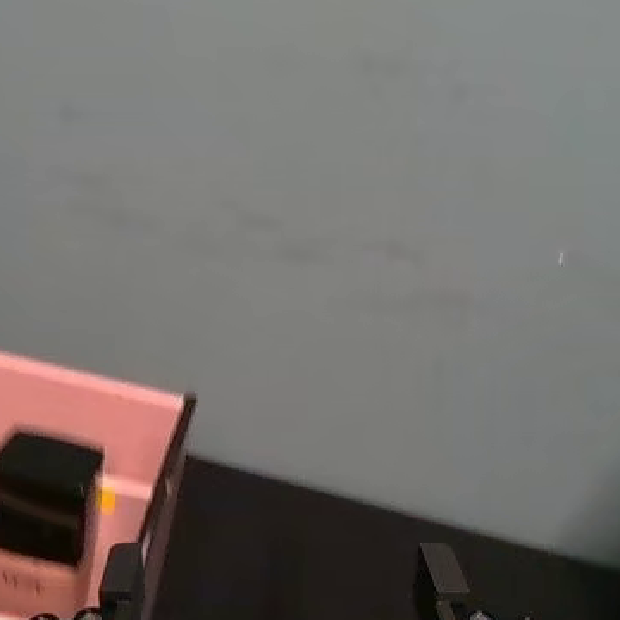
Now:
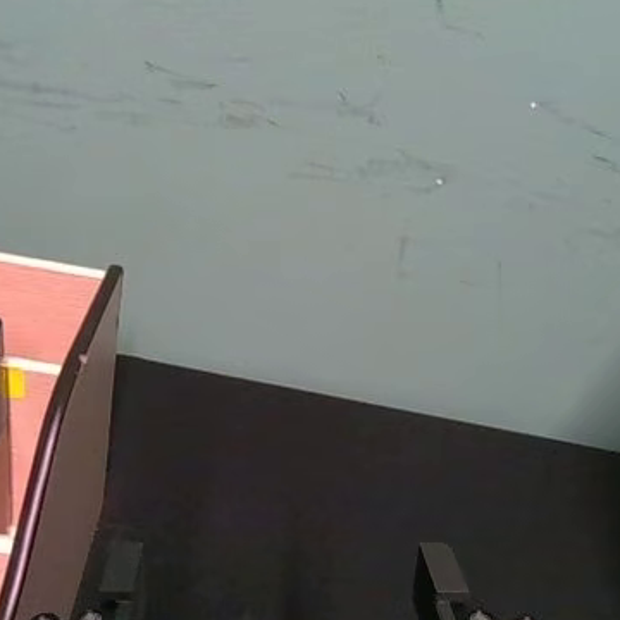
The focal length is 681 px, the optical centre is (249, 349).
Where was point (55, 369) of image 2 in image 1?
[145, 494]
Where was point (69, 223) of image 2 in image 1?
[138, 331]
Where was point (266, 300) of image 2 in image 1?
[310, 410]
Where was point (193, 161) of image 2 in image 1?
[254, 285]
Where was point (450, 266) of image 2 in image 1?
[482, 390]
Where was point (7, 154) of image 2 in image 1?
[90, 269]
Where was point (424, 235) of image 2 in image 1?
[459, 362]
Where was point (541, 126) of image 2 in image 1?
[569, 275]
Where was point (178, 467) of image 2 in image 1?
[224, 565]
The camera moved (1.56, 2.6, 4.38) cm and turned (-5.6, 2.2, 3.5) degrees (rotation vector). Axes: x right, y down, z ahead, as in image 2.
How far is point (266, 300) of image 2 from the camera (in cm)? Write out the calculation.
Same point in image 1: (310, 410)
Lens distortion: small
Corrected for the turn = (310, 410) rotated by (5.6, -2.2, -3.5) degrees = (285, 340)
Disparity in y = 340 - 300 = 40 px
Pixels from centre = 340 - 349 = -9 px
Depth = (focal length · move down - pixels from centre · move ahead) / disparity = (681 · 2.6 - (-9) · 4.38) / 40 = (1770.6 - (-39.42)) / 40 = 1810.02 / 40 = 45.3 cm
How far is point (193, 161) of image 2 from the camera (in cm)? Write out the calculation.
Same point in image 1: (254, 285)
Lens distortion: small
Corrected for the turn = (254, 285) rotated by (5.6, -2.2, -3.5) degrees = (222, 218)
Disparity in y = 218 - 161 = 57 px
Pixels from centre = 218 - 349 = -131 px
Depth = (focal length · move down - pixels from centre · move ahead) / disparity = (681 · 2.6 - (-131) · 4.38) / 57 = (1770.6 - (-573.78)) / 57 = 2344.38 / 57 = 41.1 cm
